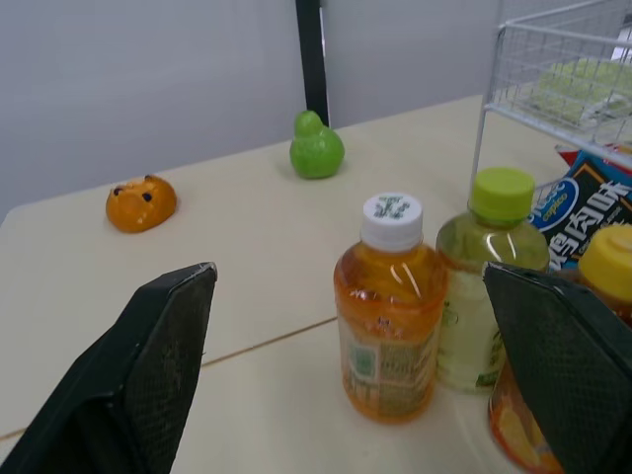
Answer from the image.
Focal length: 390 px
Side to side, the width of the green pear toy located at <317, 150> is about 6.8 cm.
